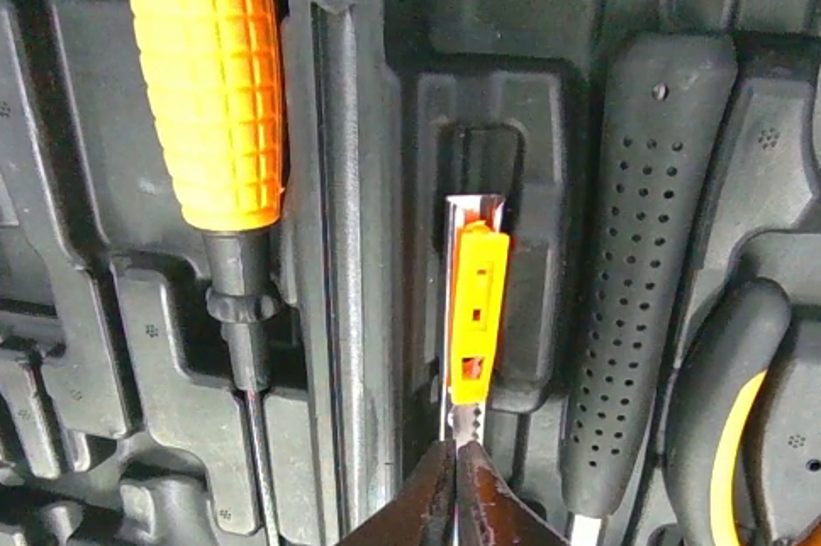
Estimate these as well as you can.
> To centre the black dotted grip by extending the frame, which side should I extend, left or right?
right
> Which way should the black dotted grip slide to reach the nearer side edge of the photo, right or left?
right
